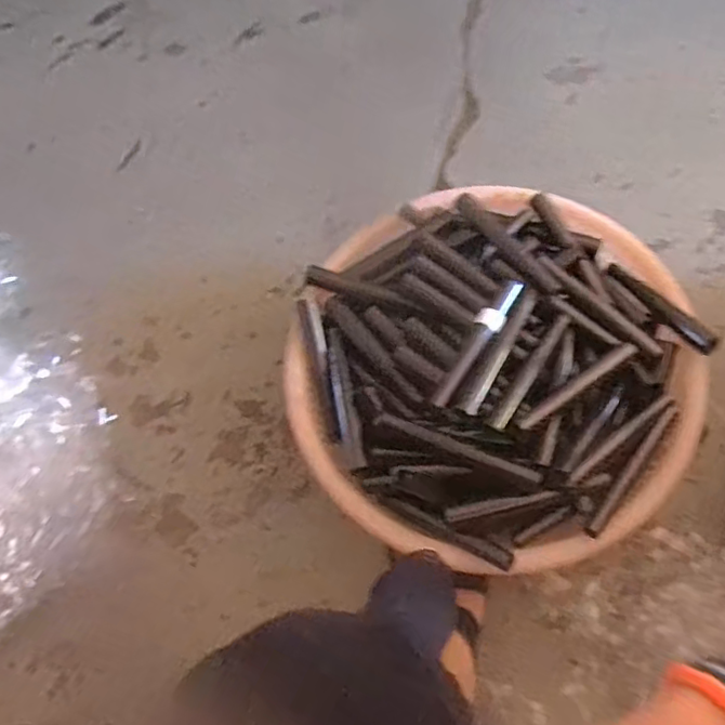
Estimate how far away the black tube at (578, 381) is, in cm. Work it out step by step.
Edges: (519, 427), (633, 345)
Physical size ≈ 12.8 cm
Size in the image = sqrt((633 - 519)^2 + (427 - 345)^2) = 140 px
Focal length ≈ 660 px
Depth = focal length * physical size / size in the image = 660 * 12.8 / 140 = 60.3 cm
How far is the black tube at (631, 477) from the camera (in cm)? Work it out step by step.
Edges: (673, 406), (589, 535)
Physical size ≈ 14.0 cm
Size in the image = sqrt((673 - 589)^2 + (535 - 406)^2) = 154 px
Depth = focal length * physical size / size in the image = 660 * 14.0 / 154 = 60.0 cm
